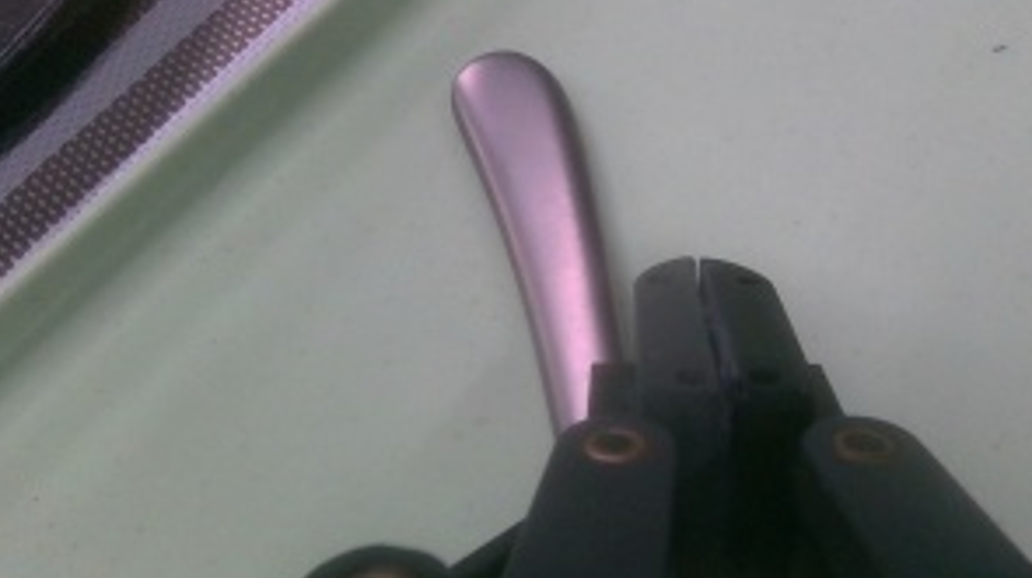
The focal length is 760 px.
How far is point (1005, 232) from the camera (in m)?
0.122
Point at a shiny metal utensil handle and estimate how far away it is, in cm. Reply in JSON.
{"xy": [536, 208], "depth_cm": 12.2}
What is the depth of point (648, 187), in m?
0.126
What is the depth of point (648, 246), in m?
0.122
